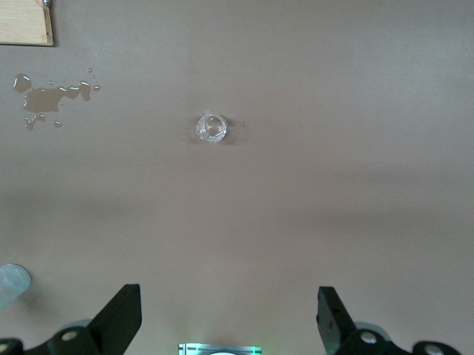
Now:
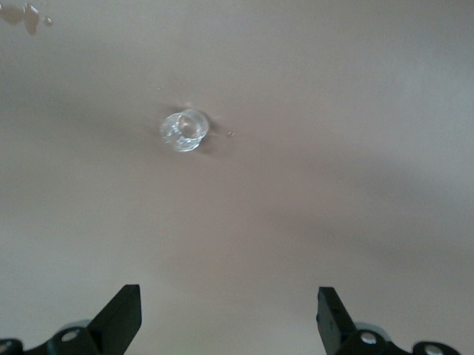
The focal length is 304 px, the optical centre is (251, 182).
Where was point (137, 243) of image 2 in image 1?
[198, 234]
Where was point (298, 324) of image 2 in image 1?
[344, 261]
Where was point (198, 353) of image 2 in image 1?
[272, 317]
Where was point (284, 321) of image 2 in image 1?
[331, 262]
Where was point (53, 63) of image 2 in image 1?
[105, 115]
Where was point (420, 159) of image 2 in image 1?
[385, 95]
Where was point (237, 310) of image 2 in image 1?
[291, 266]
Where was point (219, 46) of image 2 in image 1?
[217, 64]
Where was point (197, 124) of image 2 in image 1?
[218, 125]
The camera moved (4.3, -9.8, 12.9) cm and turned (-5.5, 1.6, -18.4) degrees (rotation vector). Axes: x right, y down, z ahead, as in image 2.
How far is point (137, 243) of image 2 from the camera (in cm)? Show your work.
Same point in image 1: (198, 234)
Lens distortion: small
Without the rotation = (198, 234) rotated by (5.5, -1.6, 18.4) degrees = (181, 184)
Shift in y = 184 - 243 = -59 px
Pixels from centre = 184 - 182 = 2 px
Depth = (focal length * move down - pixels from centre * move ahead) / shift = (304 * (-9.8) - 2 * 12.9) / (-59) = (-2979.2 - 25.8) / (-59) = -3005 / (-59) = 50.9 cm
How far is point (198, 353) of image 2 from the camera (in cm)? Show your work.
Same point in image 1: (272, 317)
Lens distortion: small
Without the rotation = (272, 317) rotated by (5.5, -1.6, 18.4) degrees = (225, 282)
Shift in y = 282 - 353 = -71 px
Pixels from centre = 282 - 182 = 100 px
Depth = (focal length * move down - pixels from centre * move ahead) / shift = (304 * (-9.8) - 100 * 12.9) / (-71) = (-2979.2 - 1290) / (-71) = -4269.2 / (-71) = 60.1 cm
